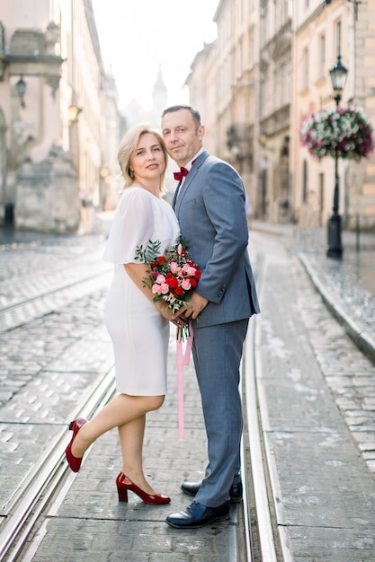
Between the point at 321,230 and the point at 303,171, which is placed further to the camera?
the point at 303,171

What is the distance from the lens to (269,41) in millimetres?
41375

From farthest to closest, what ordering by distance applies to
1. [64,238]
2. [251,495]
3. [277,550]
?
[64,238], [251,495], [277,550]

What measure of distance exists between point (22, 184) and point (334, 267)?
15743mm

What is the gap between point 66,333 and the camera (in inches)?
333

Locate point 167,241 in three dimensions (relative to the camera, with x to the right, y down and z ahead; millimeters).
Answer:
(-92, -181, 3643)

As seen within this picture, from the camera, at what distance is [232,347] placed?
12.0 feet

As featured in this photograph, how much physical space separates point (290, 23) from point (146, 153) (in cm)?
3454

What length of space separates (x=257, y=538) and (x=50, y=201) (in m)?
25.5

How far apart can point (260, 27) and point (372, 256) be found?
3129cm

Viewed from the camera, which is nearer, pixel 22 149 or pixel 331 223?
pixel 331 223

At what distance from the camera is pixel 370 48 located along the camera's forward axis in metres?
25.7

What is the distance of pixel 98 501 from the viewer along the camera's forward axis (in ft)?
12.7

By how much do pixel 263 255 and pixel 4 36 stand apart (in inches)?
613

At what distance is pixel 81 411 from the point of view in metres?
5.32

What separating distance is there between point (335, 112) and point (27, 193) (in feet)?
46.3

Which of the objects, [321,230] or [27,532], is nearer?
[27,532]

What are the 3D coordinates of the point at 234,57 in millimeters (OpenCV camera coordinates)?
(3425, -16431, 57562)

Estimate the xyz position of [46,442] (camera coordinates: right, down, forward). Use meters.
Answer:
(-0.85, 0.97, 4.72)

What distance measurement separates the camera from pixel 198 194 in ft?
11.7

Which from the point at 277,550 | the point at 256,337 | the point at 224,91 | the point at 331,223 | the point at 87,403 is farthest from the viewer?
the point at 224,91

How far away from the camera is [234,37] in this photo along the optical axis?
5684cm

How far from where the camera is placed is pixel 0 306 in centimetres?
1020
